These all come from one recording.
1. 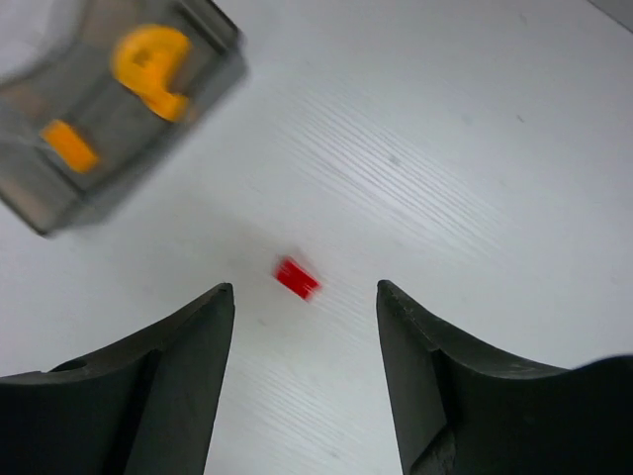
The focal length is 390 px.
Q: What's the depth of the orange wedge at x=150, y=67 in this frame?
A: Around 0.251 metres
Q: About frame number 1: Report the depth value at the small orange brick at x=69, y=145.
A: Around 0.265 metres
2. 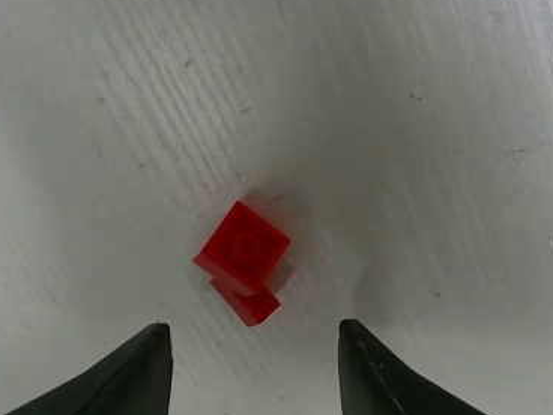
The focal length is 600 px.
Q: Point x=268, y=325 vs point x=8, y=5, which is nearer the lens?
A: Point x=8, y=5
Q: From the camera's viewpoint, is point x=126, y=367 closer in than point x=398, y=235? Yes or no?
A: Yes
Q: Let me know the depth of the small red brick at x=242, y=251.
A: Around 0.144 metres
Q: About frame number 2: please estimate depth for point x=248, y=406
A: Around 0.177 metres
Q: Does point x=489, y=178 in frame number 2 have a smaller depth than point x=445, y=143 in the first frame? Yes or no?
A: Yes
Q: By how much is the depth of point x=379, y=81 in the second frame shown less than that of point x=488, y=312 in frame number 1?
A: 0.172 metres
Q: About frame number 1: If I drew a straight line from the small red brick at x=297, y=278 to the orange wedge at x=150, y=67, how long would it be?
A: Around 0.171 metres
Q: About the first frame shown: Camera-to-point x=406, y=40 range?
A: Around 0.275 metres
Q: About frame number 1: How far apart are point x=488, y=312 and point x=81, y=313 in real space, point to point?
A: Around 0.307 metres
